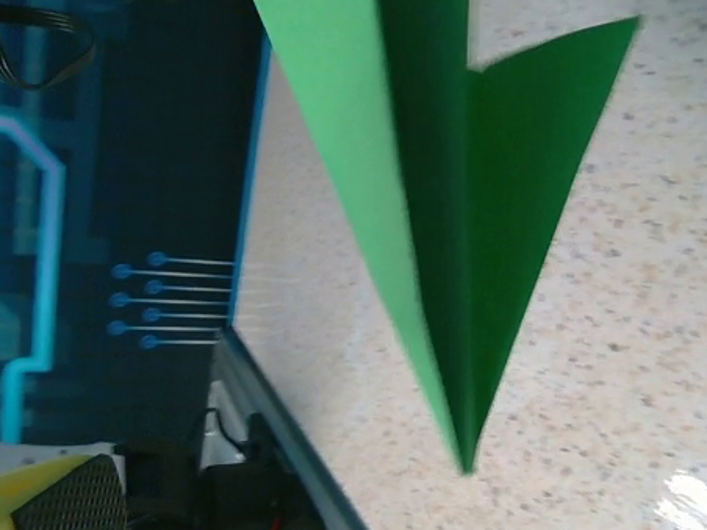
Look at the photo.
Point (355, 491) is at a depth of 0.43 meters.
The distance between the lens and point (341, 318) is 0.47 meters.
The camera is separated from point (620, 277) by 0.23 meters.
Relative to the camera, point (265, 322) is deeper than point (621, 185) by 0.42 meters.
